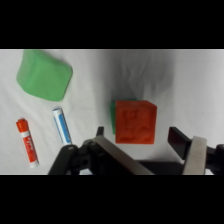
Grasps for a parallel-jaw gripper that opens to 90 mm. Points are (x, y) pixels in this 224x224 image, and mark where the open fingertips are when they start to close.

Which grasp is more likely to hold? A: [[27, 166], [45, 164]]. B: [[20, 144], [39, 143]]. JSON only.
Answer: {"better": "B", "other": "off_balance"}

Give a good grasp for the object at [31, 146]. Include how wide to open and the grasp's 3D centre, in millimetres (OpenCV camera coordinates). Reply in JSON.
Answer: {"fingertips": [[22, 143], [36, 142]], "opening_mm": 36, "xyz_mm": [-195, 71, 286]}

